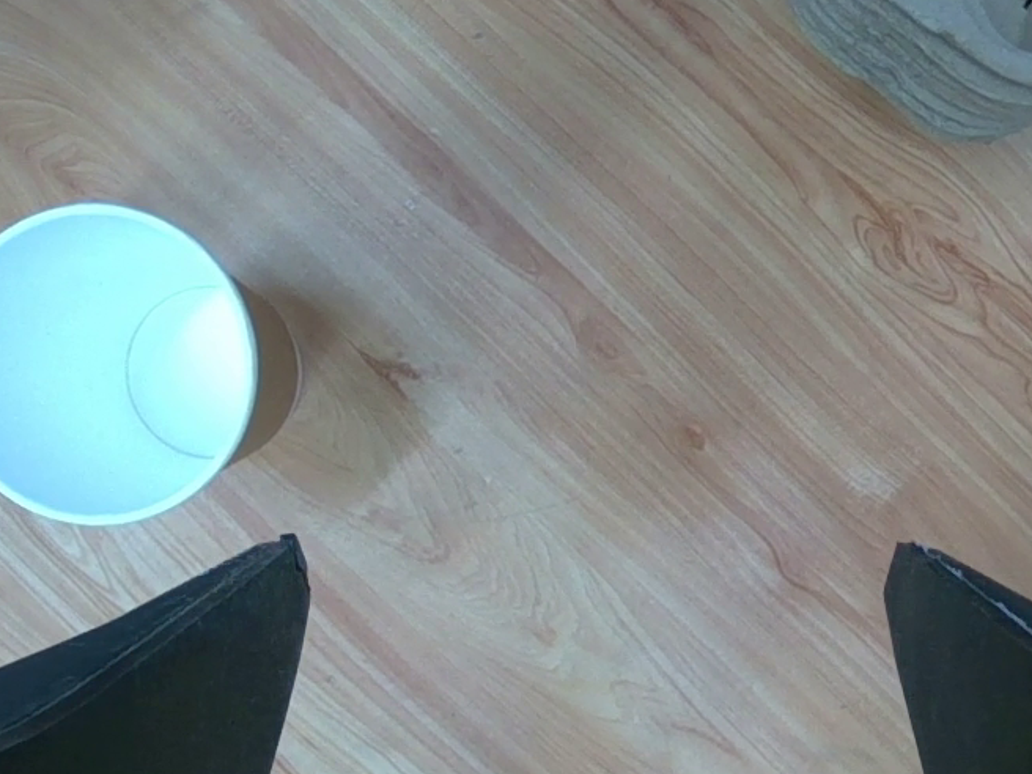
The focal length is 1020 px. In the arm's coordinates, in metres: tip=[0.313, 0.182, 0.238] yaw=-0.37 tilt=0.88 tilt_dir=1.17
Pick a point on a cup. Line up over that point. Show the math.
Cup: pixel (112, 362)
Where the gripper would land: (583, 494)
Gap right in the image: about -0.165 m
Gap up in the image: about 0.049 m
Image right, in the arm's axes = (cos(yaw), sin(yaw)) = (cos(-0.37), sin(-0.37)) = (0.932, -0.362)
Image up, in the arm's axes = (-sin(yaw), cos(yaw)) = (0.362, 0.932)
Move = gap right * image right + gap up * image up = -0.165 * (0.932, -0.362) + 0.049 * (0.362, 0.932) = (-0.136, 0.105) m
Goal = tip + move = (0.313, 0.182) + (-0.136, 0.105) = (0.177, 0.287) m
Distance to move = sqrt((-0.136)^2 + 0.105^2) = 0.172 m
Lined up before the move (within 0.02 m)? 0.172 >= 0.02, so no
